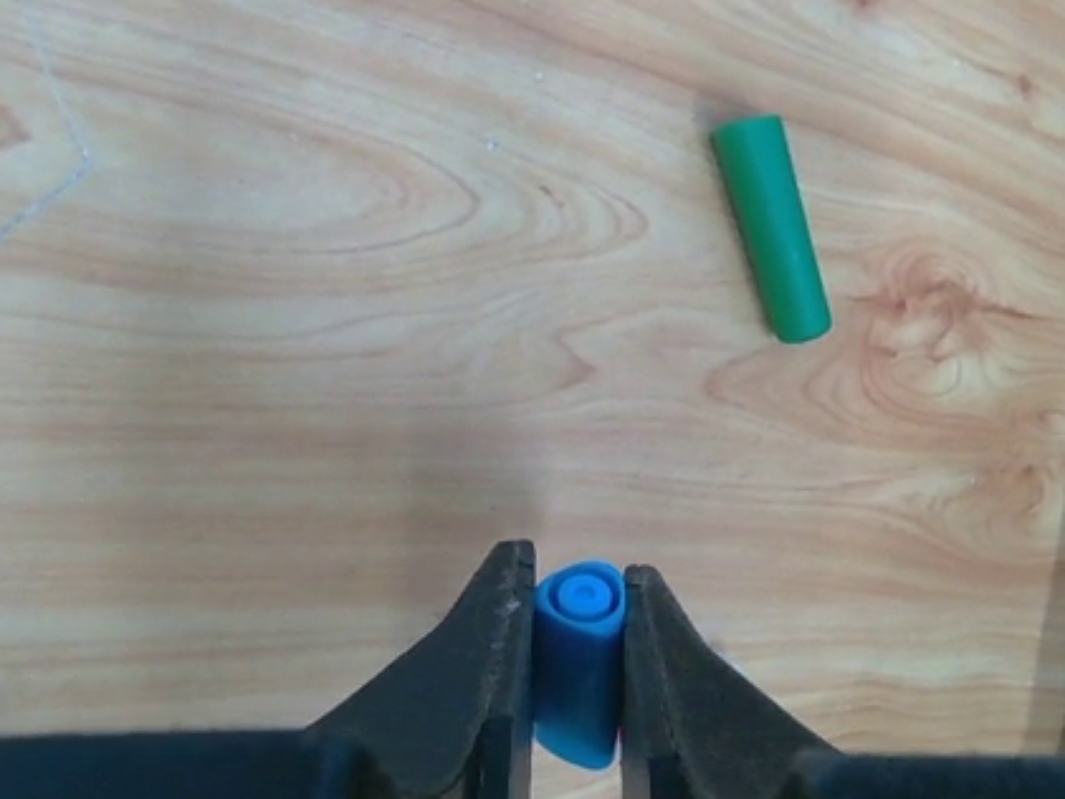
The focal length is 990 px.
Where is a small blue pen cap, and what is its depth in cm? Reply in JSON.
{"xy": [578, 633], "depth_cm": 12.5}
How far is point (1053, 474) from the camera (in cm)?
24.5
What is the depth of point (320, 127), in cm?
14.0
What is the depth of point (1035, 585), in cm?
24.9
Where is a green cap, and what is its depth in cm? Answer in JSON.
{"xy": [752, 147], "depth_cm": 16.9}
